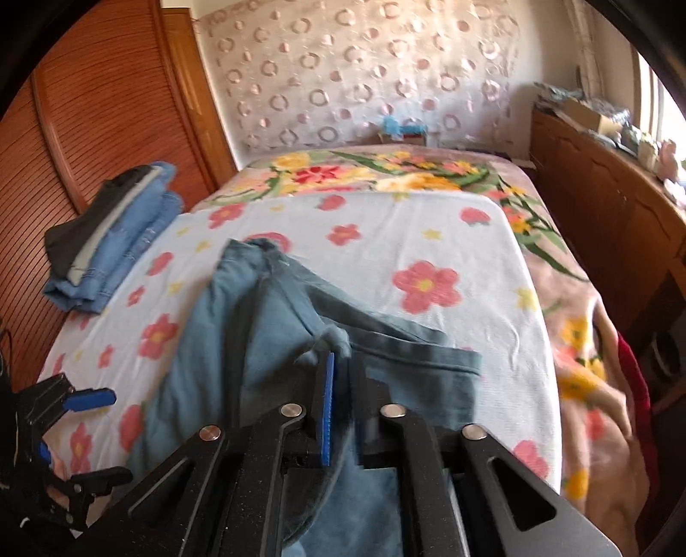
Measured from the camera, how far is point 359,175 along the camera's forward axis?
3.440ft

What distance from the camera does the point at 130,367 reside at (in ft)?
0.707

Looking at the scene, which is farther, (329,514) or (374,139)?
(374,139)

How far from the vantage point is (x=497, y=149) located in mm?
1605

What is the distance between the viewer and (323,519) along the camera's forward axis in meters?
0.126

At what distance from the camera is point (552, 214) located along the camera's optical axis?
135.3cm

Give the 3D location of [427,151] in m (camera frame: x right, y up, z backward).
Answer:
(0.433, 0.735, -1.185)

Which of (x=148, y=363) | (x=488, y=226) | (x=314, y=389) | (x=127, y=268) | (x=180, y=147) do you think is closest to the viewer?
(x=314, y=389)

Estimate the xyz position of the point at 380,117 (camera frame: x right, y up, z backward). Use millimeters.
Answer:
(292, 1329, -1696)

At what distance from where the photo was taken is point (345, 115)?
172.3cm

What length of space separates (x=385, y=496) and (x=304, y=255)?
0.230 m

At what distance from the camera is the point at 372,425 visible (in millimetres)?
76

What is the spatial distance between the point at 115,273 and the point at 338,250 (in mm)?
352

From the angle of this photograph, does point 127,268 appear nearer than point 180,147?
Yes

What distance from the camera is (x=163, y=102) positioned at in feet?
2.563

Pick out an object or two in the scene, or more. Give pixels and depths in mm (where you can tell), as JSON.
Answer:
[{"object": "pants", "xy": [265, 324]}, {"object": "wooden wardrobe", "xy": [86, 107]}, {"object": "padded headboard", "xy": [364, 73], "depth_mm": 1452}]

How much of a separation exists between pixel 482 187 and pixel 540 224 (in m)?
0.314

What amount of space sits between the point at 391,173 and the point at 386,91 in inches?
43.21
